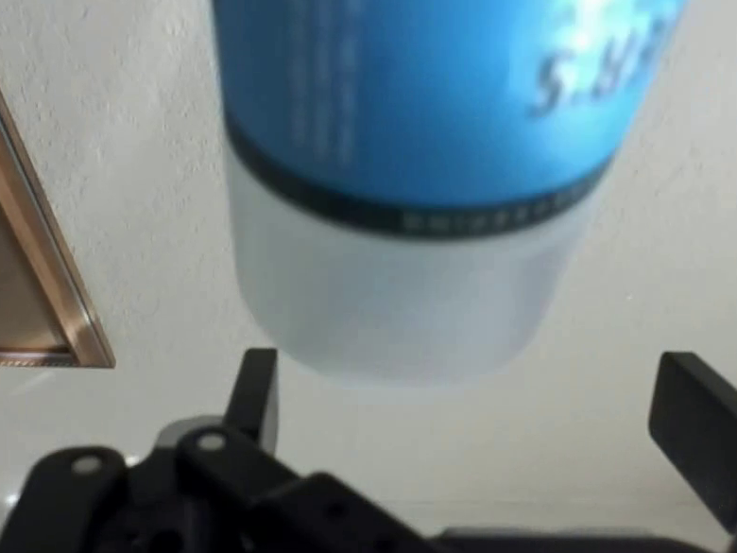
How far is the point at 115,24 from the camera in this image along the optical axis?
44.4 centimetres

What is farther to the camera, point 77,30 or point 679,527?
point 679,527

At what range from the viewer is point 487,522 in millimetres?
1101

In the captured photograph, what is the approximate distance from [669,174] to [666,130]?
47mm

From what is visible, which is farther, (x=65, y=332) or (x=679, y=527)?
(x=679, y=527)

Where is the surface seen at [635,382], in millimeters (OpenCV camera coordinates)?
(306, 123, 815)

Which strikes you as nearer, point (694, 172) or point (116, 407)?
point (694, 172)

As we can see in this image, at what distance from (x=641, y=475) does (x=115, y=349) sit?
30.26 inches

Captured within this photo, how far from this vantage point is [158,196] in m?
0.57

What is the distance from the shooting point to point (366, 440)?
3.014ft

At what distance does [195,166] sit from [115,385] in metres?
0.37

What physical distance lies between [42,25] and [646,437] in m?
0.84

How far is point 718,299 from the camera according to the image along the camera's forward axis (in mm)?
697

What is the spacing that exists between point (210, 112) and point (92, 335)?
0.31m

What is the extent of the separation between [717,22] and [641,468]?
0.72 meters

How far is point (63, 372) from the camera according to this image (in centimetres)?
77.8

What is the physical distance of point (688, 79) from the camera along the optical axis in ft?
1.63

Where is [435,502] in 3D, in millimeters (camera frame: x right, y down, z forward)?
(105, 360, 1102)

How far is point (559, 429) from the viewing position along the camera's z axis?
905 mm

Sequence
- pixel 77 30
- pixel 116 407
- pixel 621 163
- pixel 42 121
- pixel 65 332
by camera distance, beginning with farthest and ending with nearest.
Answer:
pixel 116 407, pixel 65 332, pixel 621 163, pixel 42 121, pixel 77 30

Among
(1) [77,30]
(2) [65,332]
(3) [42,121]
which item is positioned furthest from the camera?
(2) [65,332]

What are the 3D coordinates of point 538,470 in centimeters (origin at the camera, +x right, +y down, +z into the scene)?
(24.4, 28.1, 101.0)

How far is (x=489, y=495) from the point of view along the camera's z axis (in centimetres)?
108.8
